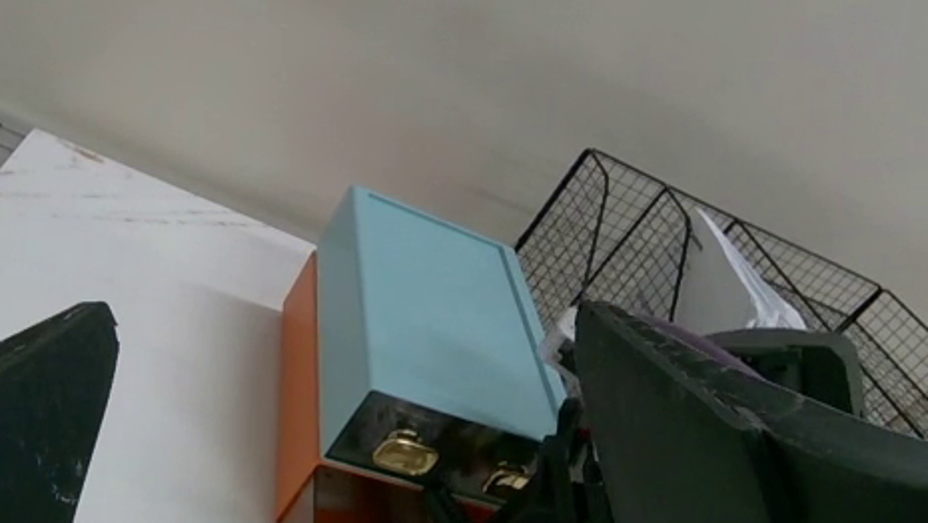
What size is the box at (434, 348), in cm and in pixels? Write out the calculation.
Actual span ≈ 17.8 cm
Edge pixels: (320, 318), (559, 382)
Span in the image = sqrt((559 - 320)^2 + (382 - 318)^2) = 247 px
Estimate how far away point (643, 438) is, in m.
0.110
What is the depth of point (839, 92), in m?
0.755
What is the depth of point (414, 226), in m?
0.640
